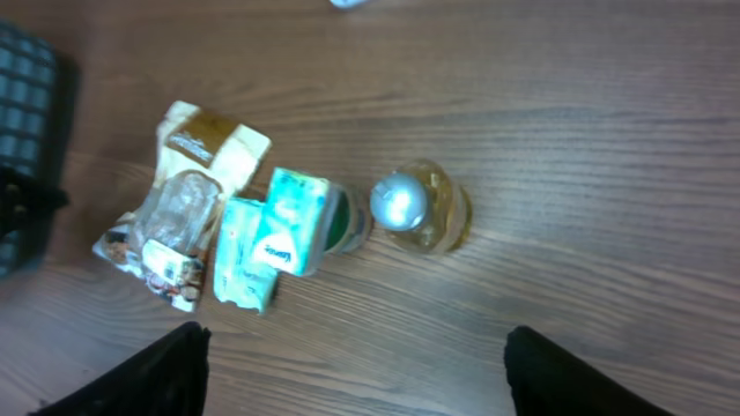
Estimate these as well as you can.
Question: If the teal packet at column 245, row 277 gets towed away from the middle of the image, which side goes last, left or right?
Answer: Right.

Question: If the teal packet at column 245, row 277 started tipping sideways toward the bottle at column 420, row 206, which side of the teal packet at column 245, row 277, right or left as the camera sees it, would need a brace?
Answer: Right.

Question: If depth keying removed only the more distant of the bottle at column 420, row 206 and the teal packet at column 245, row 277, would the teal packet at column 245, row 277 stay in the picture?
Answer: No.

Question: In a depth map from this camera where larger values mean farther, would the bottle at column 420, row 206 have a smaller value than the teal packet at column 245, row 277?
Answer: Yes.

